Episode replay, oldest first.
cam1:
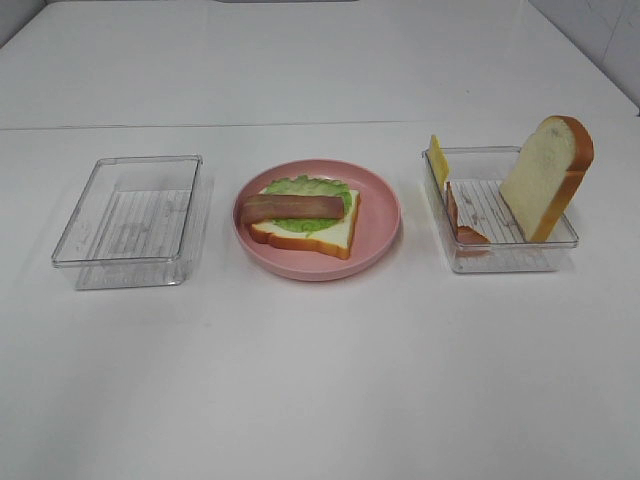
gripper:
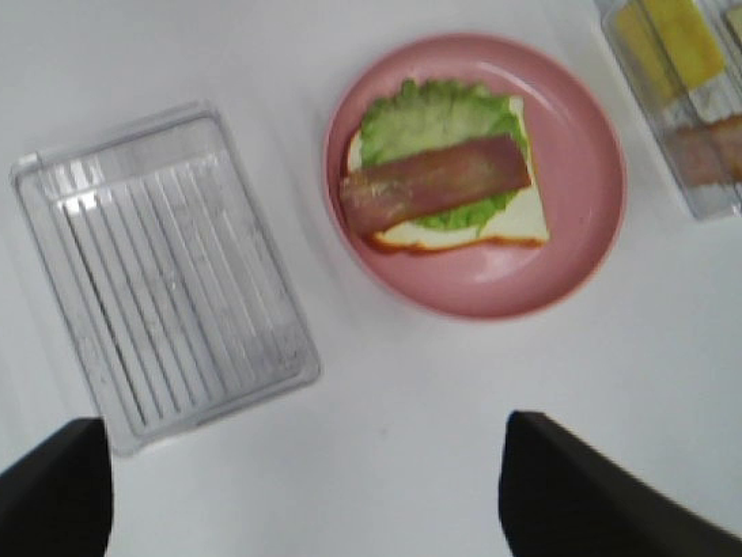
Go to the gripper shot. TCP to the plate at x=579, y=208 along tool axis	360 millimeters
